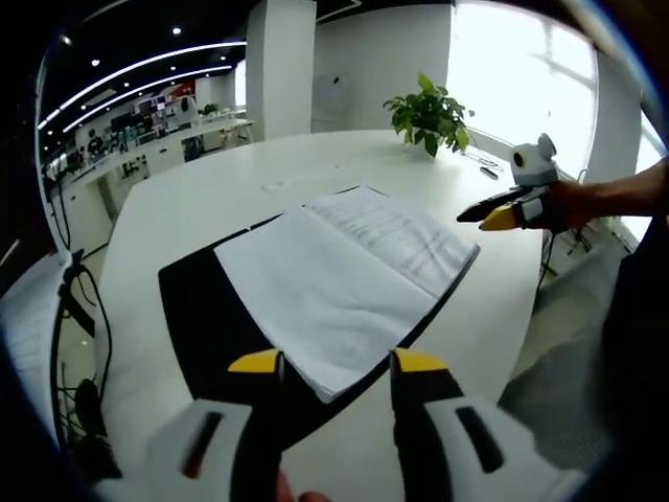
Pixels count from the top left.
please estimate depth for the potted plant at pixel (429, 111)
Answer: Approximately 28.7 in.
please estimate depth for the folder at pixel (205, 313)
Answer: Approximately 9.2 in.
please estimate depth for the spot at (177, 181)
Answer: Approximately 23.1 in.
